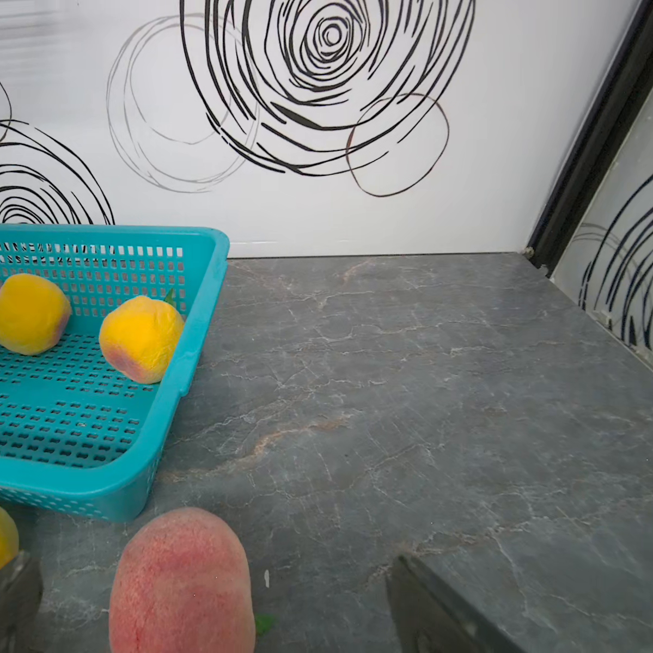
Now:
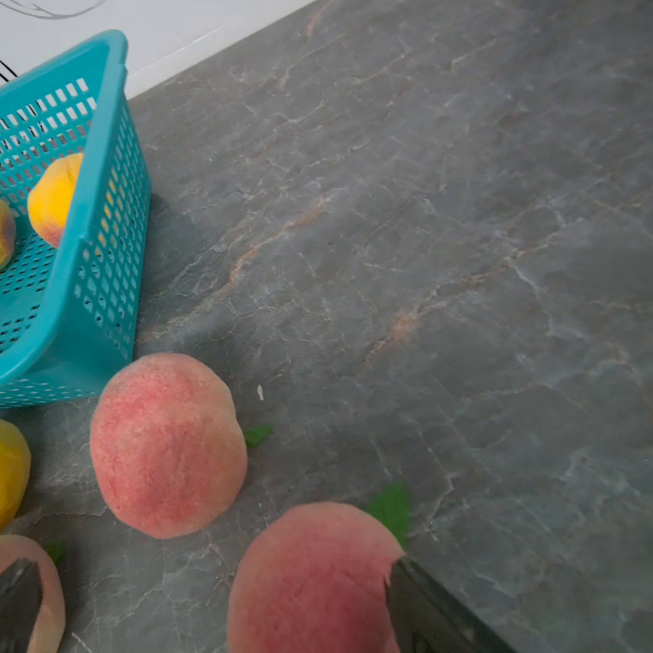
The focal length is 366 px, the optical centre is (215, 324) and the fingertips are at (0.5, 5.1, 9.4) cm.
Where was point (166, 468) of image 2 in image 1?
[198, 637]
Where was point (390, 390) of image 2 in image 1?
[389, 620]
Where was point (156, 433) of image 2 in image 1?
[197, 596]
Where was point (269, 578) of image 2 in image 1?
out of view
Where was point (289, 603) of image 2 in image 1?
out of view
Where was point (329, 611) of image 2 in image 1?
out of view
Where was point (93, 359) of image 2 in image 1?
[135, 492]
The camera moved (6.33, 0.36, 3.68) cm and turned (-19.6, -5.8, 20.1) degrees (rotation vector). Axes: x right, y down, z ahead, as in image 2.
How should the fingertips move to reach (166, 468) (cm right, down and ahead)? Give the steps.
In image 1: (198, 637)
Lens distortion: small
Corrected for the turn = (198, 637) rotated by (19.6, 5.8, -20.1) degrees = (305, 452)
Shift in x = 305 − 166 = 139 px
Pixels from centre = 305 − 215 = 90 px
Depth = (focal length × move right − pixels from centre × move ahead) ÷ shift = (366 × 6.33 − 90 × 3.68) ÷ 139 = (2316.78 − 331.2) ÷ 139 = 1985.58 ÷ 139 = 14.3 cm
Right of the camera ≈ -1.9 cm
Down from the camera ≈ 5.2 cm
From the fingertips = (right, down, depth) − fingertips = (-1.9, 5.2, 14.3) − (0.5, 5.1, 9.4) = (-2.4, 0.1, 4.9) cm
Is that point where the fingertips would close? no
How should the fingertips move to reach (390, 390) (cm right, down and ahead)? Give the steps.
In image 1: (389, 620)
Lens distortion: small
Corrected for the turn = (389, 620) rotated by (19.6, 5.8, -20.1) degrees = (467, 395)
Shift in x = 467 − 390 = 77 px
Pixels from centre = 467 − 215 = 252 px
Depth = (focal length × move right − pixels from centre × move ahead) ÷ shift = (366 × 6.33 − 252 × 3.68) ÷ 77 = (2316.78 − 927.36) ÷ 77 = 1389.42 ÷ 77 = 18.0 cm
Right of the camera ≈ 8.7 cm
Down from the camera ≈ 3.0 cm
From the fingertips = (right, down, depth) − fingertips = (8.7, 3.0, 18.0) − (0.5, 5.1, 9.4) = (8.2, -2.1, 8.6) cm
Is that point where the fingertips would close? no
